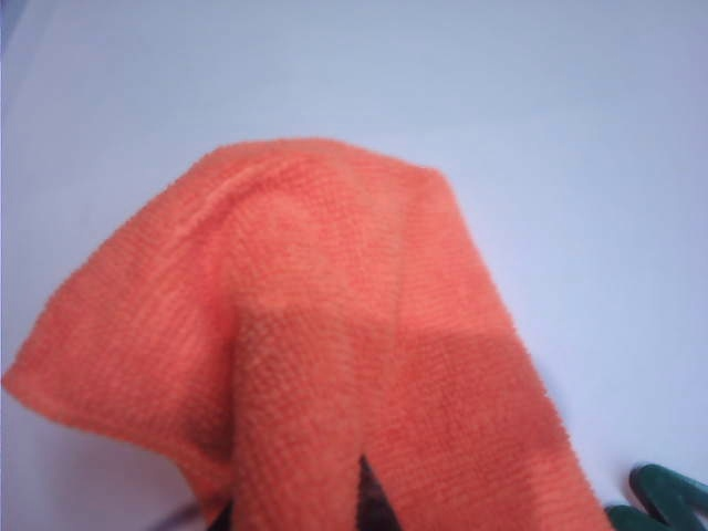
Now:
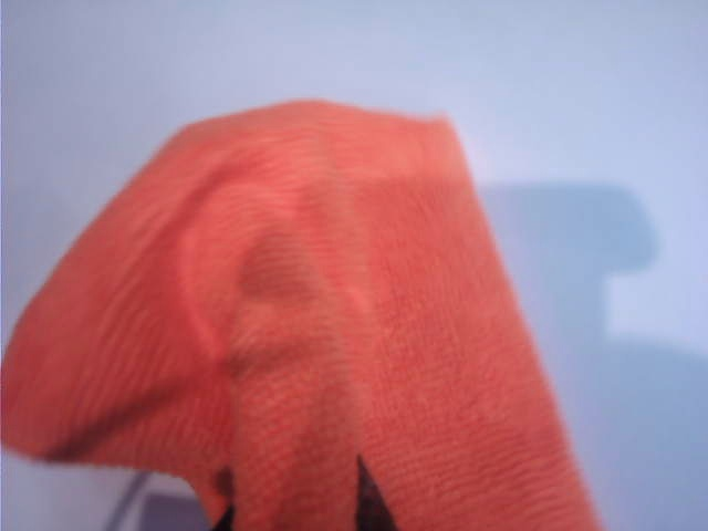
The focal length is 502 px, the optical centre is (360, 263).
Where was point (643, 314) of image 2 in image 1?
out of view
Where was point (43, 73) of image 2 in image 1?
out of view
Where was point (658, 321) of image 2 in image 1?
out of view
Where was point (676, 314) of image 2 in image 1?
out of view
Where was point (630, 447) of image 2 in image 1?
out of view
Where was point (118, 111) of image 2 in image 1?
out of view
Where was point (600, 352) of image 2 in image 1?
out of view
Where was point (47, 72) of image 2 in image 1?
out of view
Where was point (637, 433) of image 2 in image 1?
out of view
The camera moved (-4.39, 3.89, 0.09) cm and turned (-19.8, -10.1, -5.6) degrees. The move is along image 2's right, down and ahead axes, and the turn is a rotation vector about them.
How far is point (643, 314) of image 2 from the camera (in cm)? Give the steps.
In image 1: out of view, so can't triangulate
Estimated depth ≈ 13.3 cm
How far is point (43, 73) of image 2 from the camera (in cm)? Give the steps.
In image 1: out of view, so can't triangulate
Estimated depth ≈ 20.1 cm
